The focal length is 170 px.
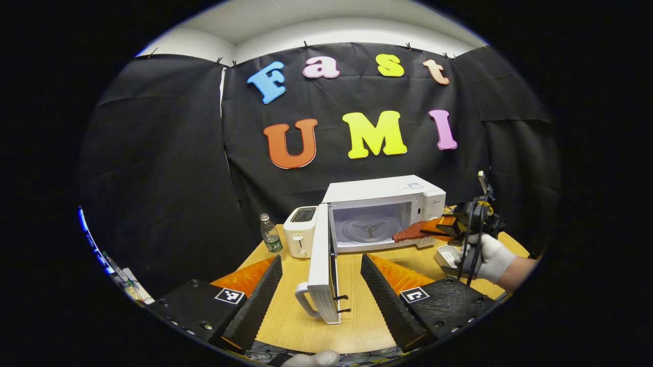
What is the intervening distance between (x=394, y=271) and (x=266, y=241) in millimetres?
494

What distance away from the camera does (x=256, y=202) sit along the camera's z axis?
2.969 ft

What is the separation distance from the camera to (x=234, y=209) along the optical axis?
833 millimetres

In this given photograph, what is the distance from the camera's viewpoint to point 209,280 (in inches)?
23.96

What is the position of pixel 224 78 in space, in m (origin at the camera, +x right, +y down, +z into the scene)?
(-0.668, -0.814, 0.703)

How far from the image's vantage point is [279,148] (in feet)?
2.756

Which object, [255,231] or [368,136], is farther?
[255,231]

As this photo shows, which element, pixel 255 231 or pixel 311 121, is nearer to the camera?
pixel 311 121

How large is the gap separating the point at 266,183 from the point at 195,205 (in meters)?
0.423

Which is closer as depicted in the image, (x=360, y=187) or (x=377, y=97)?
(x=360, y=187)

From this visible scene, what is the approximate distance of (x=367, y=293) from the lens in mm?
333

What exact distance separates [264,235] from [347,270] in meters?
0.304

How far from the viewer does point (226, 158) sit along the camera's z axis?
0.795m

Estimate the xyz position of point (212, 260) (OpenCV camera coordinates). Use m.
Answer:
(-0.623, 0.480, 0.664)

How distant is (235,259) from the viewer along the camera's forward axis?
0.792 metres

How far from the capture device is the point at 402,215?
1.814ft

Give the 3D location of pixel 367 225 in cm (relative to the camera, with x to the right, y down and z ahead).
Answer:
(18.1, 18.8, 63.8)

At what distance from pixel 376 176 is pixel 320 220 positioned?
596 millimetres

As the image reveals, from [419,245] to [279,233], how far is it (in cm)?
63.3

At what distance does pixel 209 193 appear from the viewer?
0.705m

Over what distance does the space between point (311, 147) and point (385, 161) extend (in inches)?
16.25
